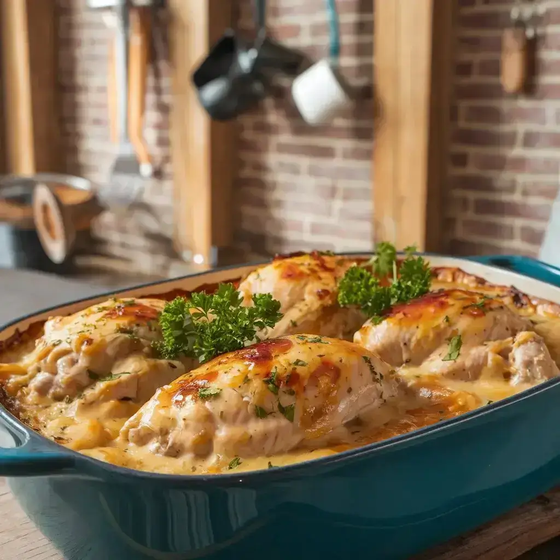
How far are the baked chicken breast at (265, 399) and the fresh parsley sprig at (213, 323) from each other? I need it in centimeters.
9.5 cm or so.
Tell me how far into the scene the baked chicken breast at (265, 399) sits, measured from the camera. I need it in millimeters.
That's 614 mm.
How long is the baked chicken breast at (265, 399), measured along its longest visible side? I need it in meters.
I'd say 0.139 m.
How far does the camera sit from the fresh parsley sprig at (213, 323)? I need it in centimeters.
Estimated at 69.8 cm.
